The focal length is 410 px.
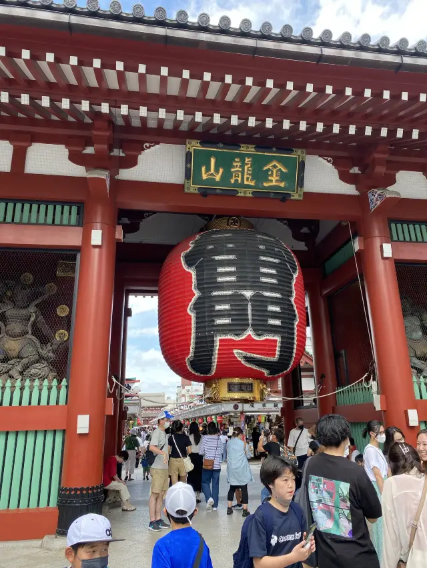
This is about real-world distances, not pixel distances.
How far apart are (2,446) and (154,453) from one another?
1.86m

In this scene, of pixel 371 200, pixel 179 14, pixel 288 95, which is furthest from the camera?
pixel 371 200

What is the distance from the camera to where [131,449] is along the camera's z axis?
11.1 m

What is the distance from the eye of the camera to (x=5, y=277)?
7270 millimetres

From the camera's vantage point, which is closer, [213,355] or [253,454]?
[213,355]

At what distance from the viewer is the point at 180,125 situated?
237 inches

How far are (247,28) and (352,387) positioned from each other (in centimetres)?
600

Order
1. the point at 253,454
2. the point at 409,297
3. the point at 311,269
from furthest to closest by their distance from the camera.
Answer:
the point at 253,454
the point at 311,269
the point at 409,297

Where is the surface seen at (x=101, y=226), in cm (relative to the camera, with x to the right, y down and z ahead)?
(-156, -80, 570)

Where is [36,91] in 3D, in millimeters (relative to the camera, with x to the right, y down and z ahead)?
(-2122, -2313, 4902)

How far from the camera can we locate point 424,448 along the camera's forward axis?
3.40 m

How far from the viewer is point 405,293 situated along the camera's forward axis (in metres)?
7.88

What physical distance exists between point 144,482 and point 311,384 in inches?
520

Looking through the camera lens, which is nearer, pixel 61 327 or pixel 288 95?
pixel 288 95

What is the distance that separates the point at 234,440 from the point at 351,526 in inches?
172

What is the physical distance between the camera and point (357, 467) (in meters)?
2.22

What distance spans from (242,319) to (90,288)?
2039mm

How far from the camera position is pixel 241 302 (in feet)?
17.4

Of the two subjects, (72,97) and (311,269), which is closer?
(72,97)

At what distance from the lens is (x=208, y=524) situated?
5270mm

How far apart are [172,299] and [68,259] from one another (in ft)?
10.3

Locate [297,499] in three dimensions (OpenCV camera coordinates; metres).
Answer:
(0.50, 1.28, 2.43)

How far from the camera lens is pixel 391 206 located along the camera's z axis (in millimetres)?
6312
